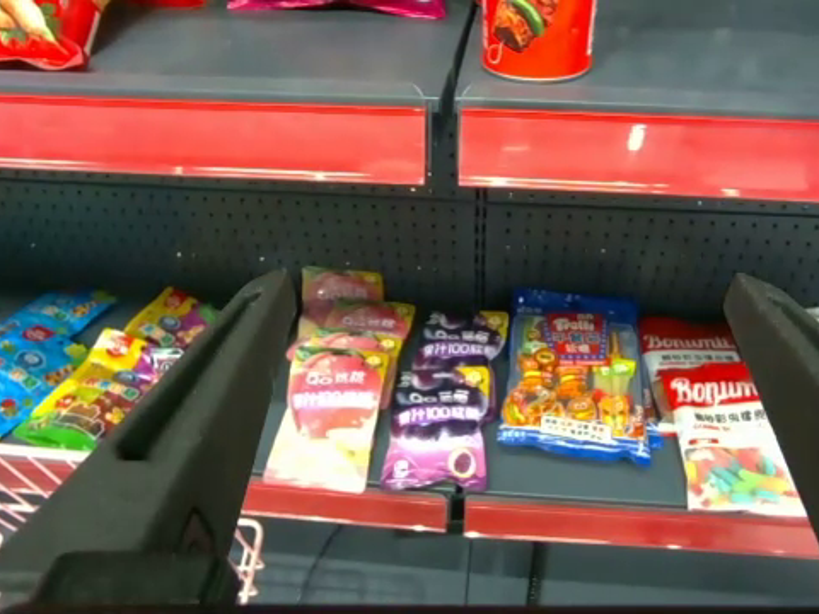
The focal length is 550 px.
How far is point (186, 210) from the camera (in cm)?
71.2
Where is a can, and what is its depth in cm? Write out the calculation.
Position in the image: (538, 31)
Edges: (483, 40), (591, 40)
Span in the image = 591 - 483 = 108 px
Real span ≈ 6.0 cm
Depth = focal length * real span / span in the image = 550 * 6.0 / 108 = 30.6 cm
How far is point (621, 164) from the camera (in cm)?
28.2
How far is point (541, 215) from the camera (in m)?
0.677
